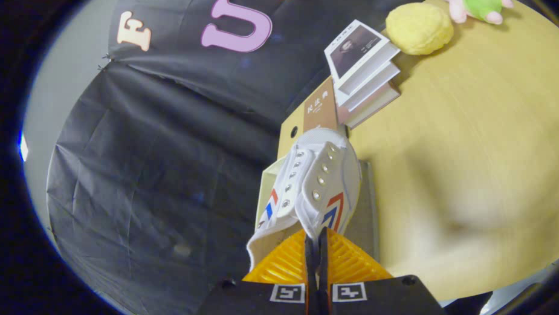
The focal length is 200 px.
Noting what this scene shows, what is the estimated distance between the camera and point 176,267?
25.62 inches

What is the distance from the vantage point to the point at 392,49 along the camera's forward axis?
290 mm

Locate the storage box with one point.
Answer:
(270, 181)

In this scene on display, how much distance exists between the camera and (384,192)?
337 mm

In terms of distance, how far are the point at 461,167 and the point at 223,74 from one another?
1.048 metres

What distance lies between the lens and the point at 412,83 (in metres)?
0.328

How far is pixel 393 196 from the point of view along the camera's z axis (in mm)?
315

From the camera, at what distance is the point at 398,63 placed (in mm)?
374

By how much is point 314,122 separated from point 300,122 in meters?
0.201

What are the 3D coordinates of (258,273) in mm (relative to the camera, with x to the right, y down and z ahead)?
(-14, 71, 90)

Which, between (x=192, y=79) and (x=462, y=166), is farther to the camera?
(x=192, y=79)

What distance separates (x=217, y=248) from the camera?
2.530 ft

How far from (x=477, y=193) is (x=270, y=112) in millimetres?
1075

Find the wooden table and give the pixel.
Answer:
(489,139)

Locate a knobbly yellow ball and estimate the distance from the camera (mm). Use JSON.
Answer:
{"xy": [419, 28], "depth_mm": 228}

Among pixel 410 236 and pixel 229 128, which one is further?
pixel 229 128

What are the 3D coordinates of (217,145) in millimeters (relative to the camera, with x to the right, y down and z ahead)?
(-318, -68, 974)

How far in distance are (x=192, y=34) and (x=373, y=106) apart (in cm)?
88.1

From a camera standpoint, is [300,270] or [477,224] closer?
[300,270]

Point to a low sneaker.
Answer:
(313, 184)

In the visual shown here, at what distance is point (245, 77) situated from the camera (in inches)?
36.57
